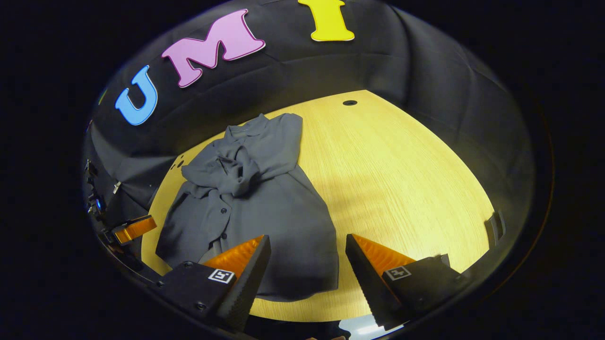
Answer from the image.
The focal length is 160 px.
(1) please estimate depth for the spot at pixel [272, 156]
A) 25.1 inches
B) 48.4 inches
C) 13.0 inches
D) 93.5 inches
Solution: C
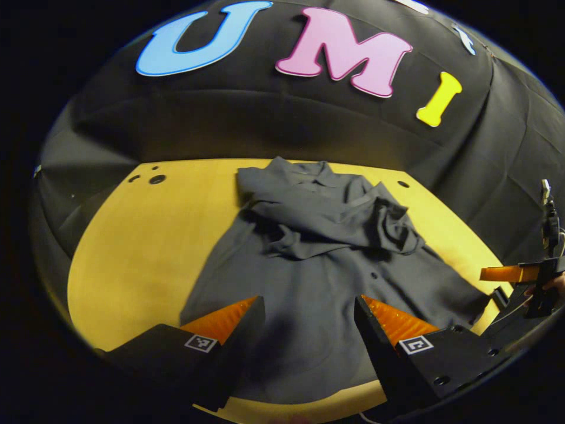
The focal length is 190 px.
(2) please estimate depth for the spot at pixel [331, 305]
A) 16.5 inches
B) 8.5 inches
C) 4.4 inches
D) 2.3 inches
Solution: B
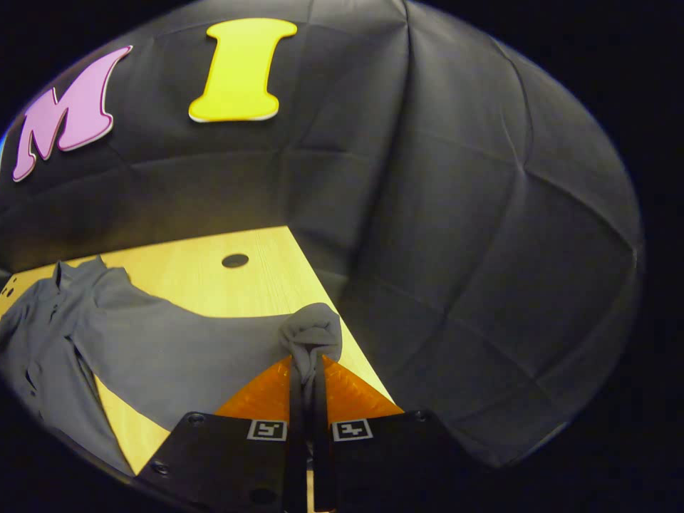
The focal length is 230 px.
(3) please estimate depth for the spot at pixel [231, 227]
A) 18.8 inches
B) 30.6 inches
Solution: A
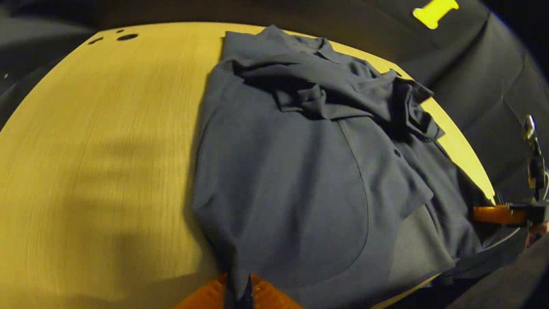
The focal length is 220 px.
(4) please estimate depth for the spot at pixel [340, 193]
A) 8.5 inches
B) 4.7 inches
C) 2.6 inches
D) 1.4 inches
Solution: A
